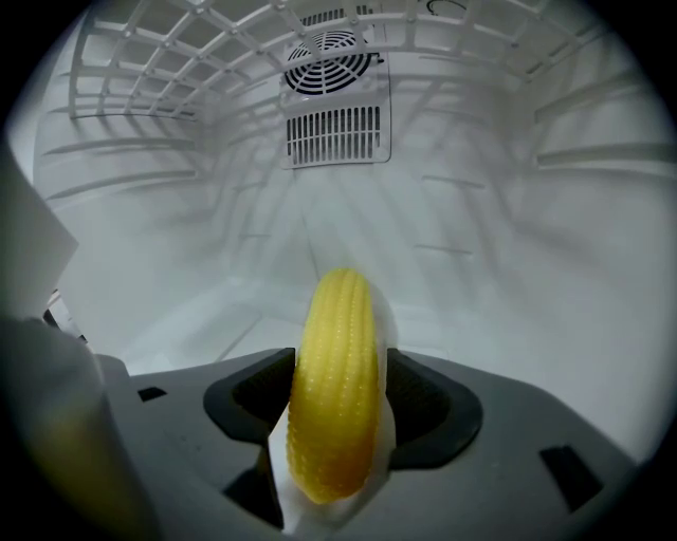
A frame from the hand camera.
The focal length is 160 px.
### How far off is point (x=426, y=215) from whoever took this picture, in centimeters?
Approximately 11.6 centimeters.

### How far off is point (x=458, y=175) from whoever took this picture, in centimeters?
Approximately 9.6 centimeters.

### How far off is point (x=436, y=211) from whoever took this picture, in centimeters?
Approximately 11.2 centimeters.

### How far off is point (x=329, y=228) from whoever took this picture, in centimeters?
Approximately 14.4 centimeters.

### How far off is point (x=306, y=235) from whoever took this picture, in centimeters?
Approximately 15.3 centimeters.

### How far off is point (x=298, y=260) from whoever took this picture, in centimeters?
Approximately 16.6 centimeters.

